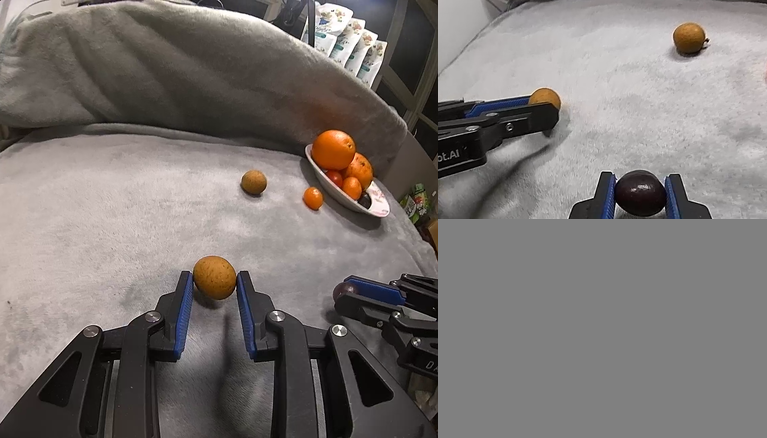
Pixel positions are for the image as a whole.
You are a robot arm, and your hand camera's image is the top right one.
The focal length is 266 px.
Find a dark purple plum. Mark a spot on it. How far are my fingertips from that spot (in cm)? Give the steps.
Where the fingertips would meet: at (638, 187), depth ≈ 12.9 cm
Dark purple plum: at (639, 193), depth ≈ 11.0 cm
Ahead = object depth - fingertip depth = 11.0 - 12.9 = -1.9 cm
Right of the fingertips ≈ 0.0 cm
Down from the fingertips ≈ -0.3 cm
Distance = √(ahead² + right² + down²) = √((-1.9)² + 0.0² + (-0.3)²) = 1.9 cm
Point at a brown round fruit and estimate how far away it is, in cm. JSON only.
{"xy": [688, 38], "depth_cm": 20.7}
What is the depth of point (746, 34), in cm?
22.1
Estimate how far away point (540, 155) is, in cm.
18.0
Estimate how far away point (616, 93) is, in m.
0.207
